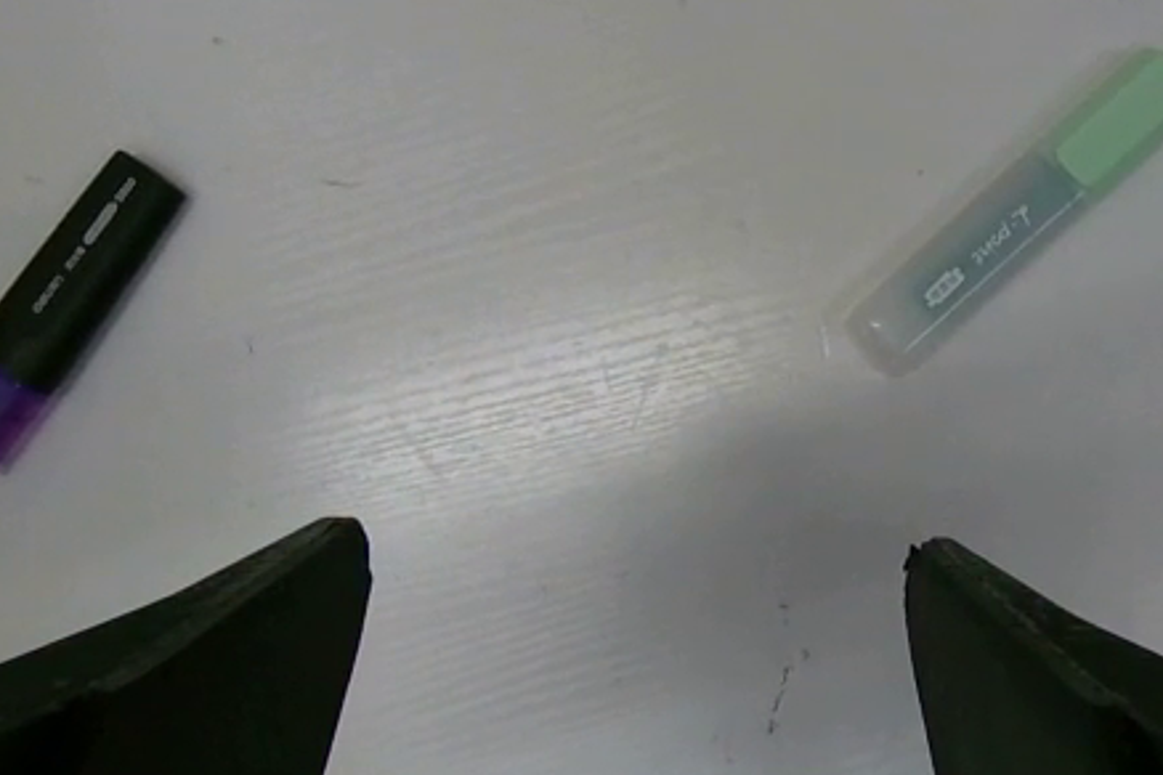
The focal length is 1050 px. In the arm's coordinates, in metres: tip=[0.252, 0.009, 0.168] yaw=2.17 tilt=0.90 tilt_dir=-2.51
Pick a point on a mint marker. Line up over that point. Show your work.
Mint marker: pixel (1145, 102)
Where the gripper would land: (679, 505)
Offset right in the image: about 0.129 m
Offset up in the image: about 0.113 m
Image right, in the arm's axes = (cos(yaw), sin(yaw)) = (cos(2.17), sin(2.17)) = (-0.564, 0.826)
Image up, in the arm's axes = (-sin(yaw), cos(yaw)) = (-0.826, -0.564)
Move = offset right * image right + offset up * image up = 0.129 * (-0.564, 0.826) + 0.113 * (-0.826, -0.564) = (-0.166, 0.043) m
New position = tip + move = (0.252, 0.009) + (-0.166, 0.043) = (0.086, 0.052) m
Length of the move = sqrt((-0.166)^2 + 0.043^2) = 0.171 m
Lined up to begin with (within 0.02 m)? 0.171 >= 0.02, so no
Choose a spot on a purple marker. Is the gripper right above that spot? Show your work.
Purple marker: pixel (49, 319)
Where the gripper would land: (679, 505)
Offset right in the image: about -0.184 m
Offset up in the image: about 0.053 m
Image right, in the arm's axes = (cos(yaw), sin(yaw)) = (cos(2.17), sin(2.17)) = (-0.564, 0.826)
Image up, in the arm's axes = (-sin(yaw), cos(yaw)) = (-0.826, -0.564)
Move = offset right * image right + offset up * image up = -0.184 * (-0.564, 0.826) + 0.053 * (-0.826, -0.564) = (0.060, -0.182) m
New position = tip + move = (0.252, 0.009) + (0.060, -0.182) = (0.312, -0.173) m
Length of the move = sqrt(0.060^2 + (-0.182)^2) = 0.192 m
Lined up (within 0.02 m)? 0.192 >= 0.02, so no
